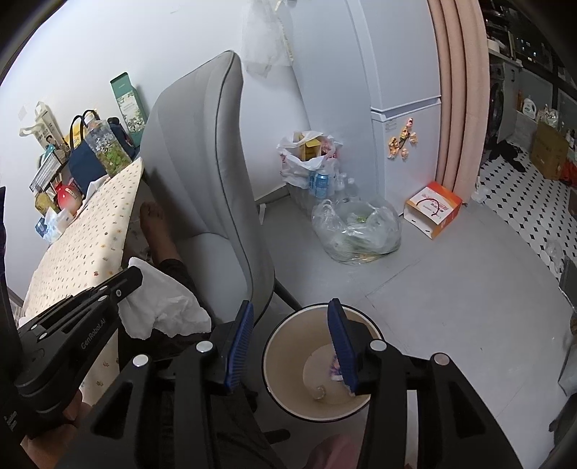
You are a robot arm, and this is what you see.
Check if pixel (223, 332) is closer to camera than pixel (313, 128). True or false? true
Check if pixel (472, 221) is closer to camera than pixel (326, 418). True or false? false
Check if pixel (309, 182) is closer to camera than pixel (108, 185). True or false? false
Report the point-to-point distance between pixel (231, 175) and pixel (313, 128). About 950 mm apart.
